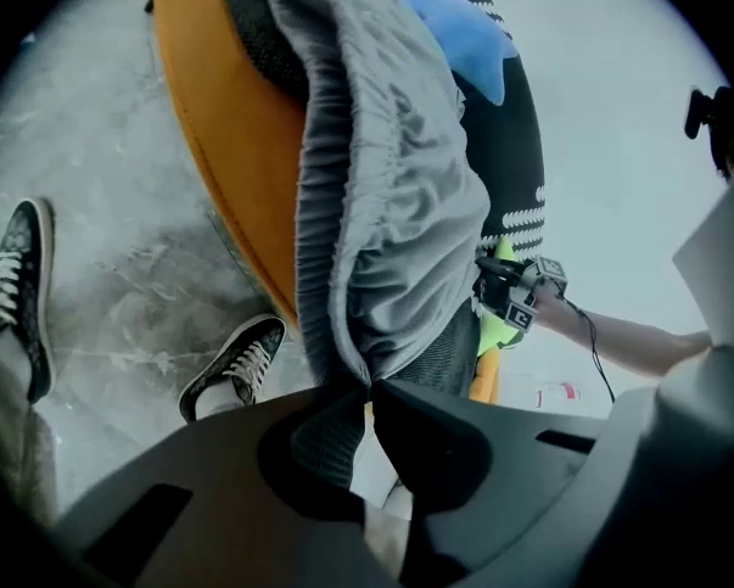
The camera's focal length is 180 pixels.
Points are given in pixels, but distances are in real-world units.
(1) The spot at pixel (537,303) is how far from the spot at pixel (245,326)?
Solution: around 576 mm
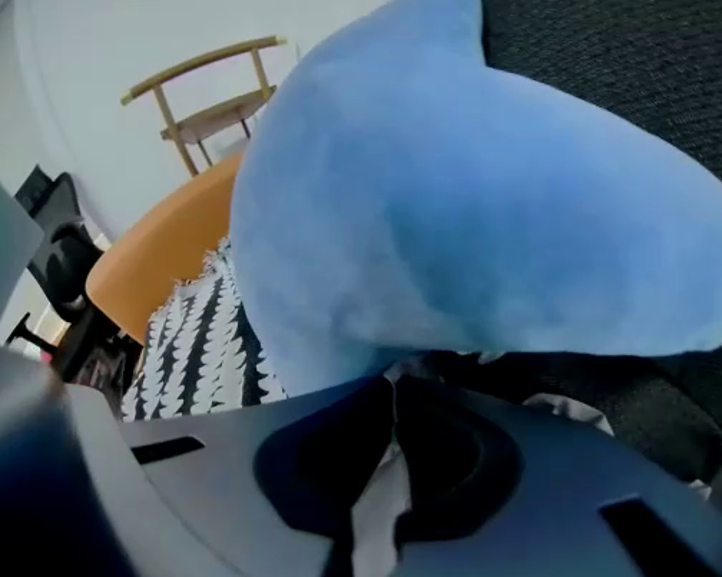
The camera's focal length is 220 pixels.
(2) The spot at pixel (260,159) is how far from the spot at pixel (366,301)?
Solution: around 91 mm
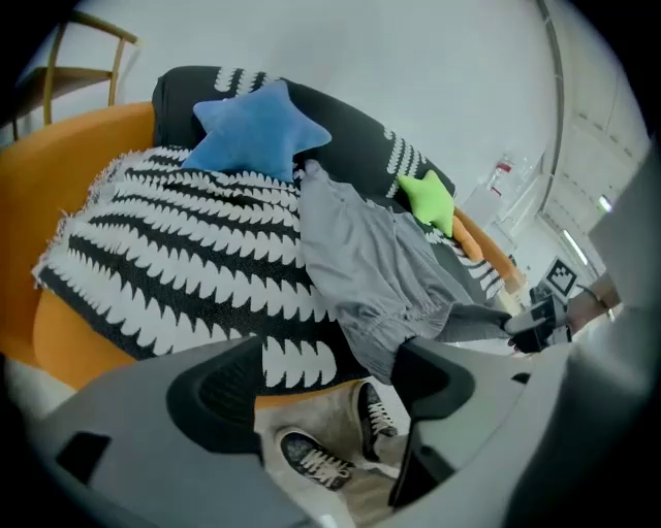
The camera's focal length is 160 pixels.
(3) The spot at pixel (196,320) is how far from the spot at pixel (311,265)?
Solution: around 126 mm
